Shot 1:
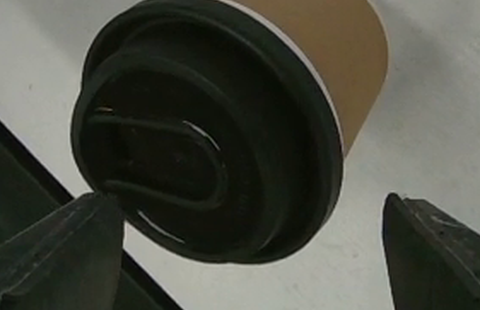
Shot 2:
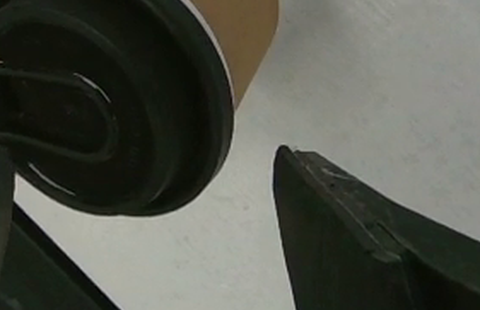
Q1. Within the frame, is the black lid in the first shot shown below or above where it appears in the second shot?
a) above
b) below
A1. b

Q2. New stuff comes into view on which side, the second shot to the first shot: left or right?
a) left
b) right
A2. a

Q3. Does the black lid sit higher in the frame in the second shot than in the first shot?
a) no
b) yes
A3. b

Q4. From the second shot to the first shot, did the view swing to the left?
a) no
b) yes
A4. b

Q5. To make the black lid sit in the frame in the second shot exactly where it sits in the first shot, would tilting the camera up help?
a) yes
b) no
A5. a

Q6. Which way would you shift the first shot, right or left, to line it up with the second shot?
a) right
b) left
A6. b

